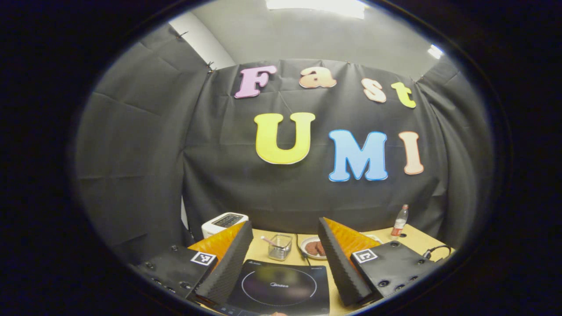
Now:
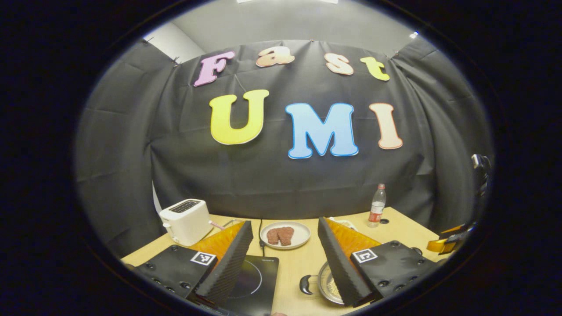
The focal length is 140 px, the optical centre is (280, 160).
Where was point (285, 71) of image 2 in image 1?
[327, 95]
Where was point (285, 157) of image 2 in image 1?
[326, 179]
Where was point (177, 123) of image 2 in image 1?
[216, 134]
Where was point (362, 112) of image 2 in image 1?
[393, 140]
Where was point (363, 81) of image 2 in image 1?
[394, 109]
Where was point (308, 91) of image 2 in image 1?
[348, 118]
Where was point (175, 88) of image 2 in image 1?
[212, 96]
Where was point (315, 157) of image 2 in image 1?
[351, 181]
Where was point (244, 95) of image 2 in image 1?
[291, 116]
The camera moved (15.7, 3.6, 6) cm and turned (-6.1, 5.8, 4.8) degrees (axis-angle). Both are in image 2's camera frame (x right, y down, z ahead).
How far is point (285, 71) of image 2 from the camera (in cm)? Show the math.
Same point in image 1: (327, 95)
Lens distortion: too large to triangulate
Estimated depth ≈ 69.2 cm
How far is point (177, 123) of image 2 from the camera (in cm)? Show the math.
Same point in image 1: (216, 134)
Lens distortion: too large to triangulate
Estimated depth ≈ 70.2 cm
